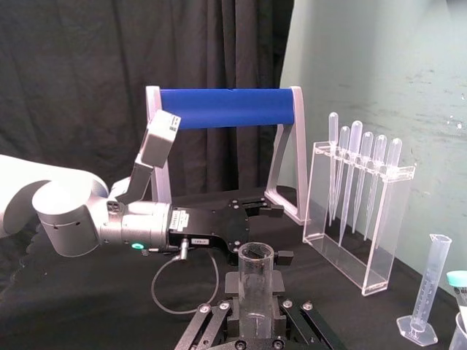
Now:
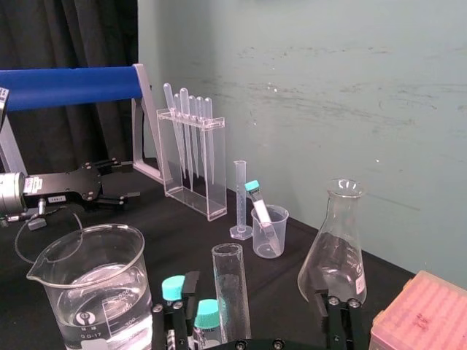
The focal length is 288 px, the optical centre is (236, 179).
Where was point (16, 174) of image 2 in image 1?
[166, 206]
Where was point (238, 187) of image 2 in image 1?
[428, 272]
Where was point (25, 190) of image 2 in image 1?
[171, 226]
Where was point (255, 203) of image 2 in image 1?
[462, 306]
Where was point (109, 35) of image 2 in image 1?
[262, 54]
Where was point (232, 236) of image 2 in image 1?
[403, 334]
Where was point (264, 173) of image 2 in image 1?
[418, 226]
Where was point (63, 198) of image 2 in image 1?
[206, 242]
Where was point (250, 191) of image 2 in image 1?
[458, 288]
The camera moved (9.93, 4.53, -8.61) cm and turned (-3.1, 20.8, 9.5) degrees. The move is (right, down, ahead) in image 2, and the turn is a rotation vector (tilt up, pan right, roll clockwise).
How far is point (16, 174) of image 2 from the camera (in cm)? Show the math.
Match in image 1: (166, 206)
Lens distortion: small
With the camera's turn undone = (166, 206) rotated by (3.1, -20.8, -9.5) degrees = (45, 216)
Shift in y = 216 - 174 = 42 px
Pixels from centre = 216 - 179 = 37 px
Depth = (focal length * move down - pixels from centre * move ahead) / shift = (288 * 4.53 - 37 * (-8.61)) / 42 = (1304.64 - (-318.57)) / 42 = 1623.21 / 42 = 38.6 cm
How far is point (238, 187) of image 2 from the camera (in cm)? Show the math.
Match in image 1: (428, 272)
Lens distortion: small
With the camera's turn undone = (428, 272) rotated by (3.1, -20.8, -9.5) degrees = (310, 223)
Shift in x = 310 - 238 = 72 px
Pixels from centre = 310 - 236 = 74 px
Depth = (focal length * move right - pixels from centre * move ahead) / shift = (288 * 9.93 - 74 * (-8.61)) / 72 = (2859.84 - (-637.14)) / 72 = 3496.98 / 72 = 48.6 cm
